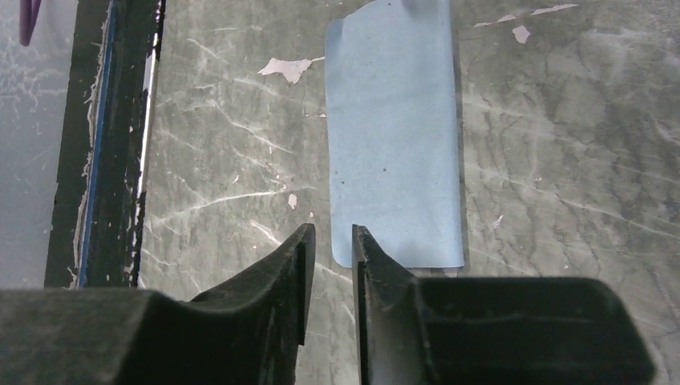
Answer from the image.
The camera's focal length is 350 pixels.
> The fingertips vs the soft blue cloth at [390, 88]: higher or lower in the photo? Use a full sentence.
In the photo, the fingertips appear lower than the soft blue cloth at [390, 88].
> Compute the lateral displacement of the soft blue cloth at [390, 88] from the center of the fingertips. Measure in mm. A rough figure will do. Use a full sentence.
The side-to-side move that centers the gripper on the soft blue cloth is 29 mm to the right.
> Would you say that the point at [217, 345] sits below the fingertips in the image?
Yes.
